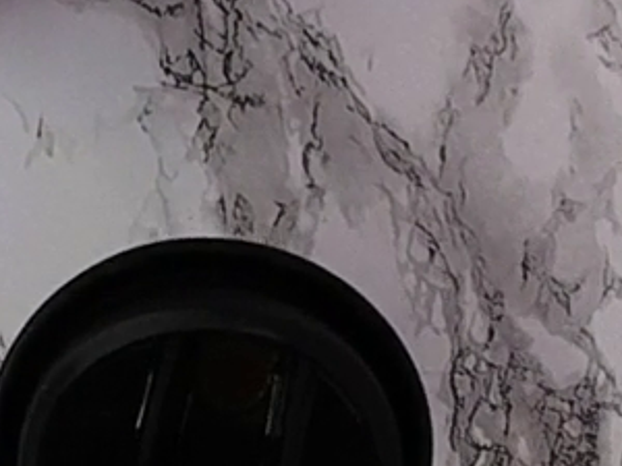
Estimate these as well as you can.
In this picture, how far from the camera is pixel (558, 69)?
0.270 metres
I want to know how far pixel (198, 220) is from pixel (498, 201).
0.113 metres
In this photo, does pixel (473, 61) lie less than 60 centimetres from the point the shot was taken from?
Yes
